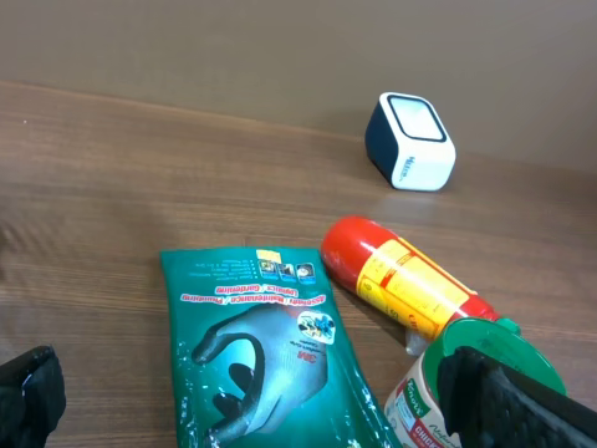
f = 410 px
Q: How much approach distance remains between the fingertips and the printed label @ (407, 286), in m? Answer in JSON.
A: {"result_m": 0.18}
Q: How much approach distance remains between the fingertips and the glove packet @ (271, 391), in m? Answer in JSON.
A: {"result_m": 0.11}
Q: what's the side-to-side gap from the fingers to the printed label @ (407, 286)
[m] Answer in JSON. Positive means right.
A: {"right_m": 0.11}
